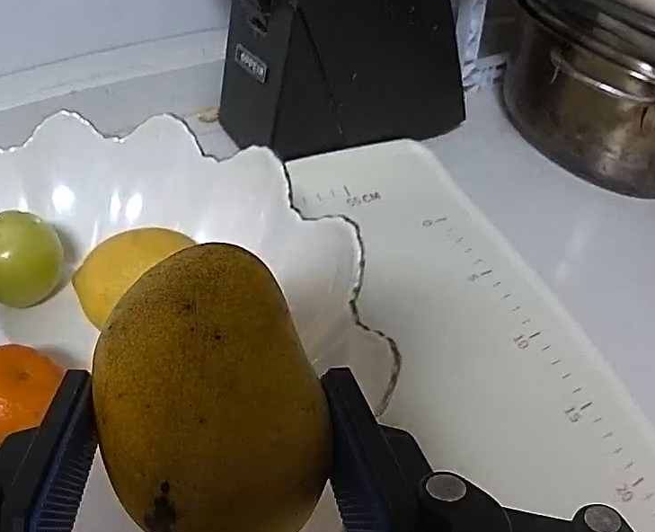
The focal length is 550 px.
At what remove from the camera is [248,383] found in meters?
0.10

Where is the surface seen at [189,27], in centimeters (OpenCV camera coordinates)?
(-9.9, -18.0, 38.1)

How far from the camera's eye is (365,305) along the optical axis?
0.956 feet

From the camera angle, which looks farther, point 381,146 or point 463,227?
point 381,146

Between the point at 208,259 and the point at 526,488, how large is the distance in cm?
18.4

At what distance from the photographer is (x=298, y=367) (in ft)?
0.36

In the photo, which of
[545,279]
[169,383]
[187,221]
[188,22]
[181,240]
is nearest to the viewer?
[169,383]

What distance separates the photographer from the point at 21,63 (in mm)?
332

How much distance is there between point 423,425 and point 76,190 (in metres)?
0.21

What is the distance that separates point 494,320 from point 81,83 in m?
0.32

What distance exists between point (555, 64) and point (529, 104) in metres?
0.05

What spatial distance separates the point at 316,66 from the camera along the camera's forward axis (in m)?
0.32

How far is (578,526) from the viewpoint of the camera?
7.6 cm

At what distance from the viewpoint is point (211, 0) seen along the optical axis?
1.228 feet

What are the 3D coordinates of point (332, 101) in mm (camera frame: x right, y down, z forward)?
(6, -102, 337)

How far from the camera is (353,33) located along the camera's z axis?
0.31m

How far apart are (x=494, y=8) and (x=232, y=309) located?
41.0 cm

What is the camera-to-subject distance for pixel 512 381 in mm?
264

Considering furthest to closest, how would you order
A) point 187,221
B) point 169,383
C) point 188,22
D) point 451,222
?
point 188,22 > point 451,222 > point 187,221 > point 169,383

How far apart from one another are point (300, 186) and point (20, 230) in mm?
175

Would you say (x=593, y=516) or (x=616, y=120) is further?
(x=616, y=120)

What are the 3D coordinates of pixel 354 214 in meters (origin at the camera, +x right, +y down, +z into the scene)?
(0.017, -0.032, 0.342)

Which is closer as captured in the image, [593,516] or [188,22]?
[593,516]
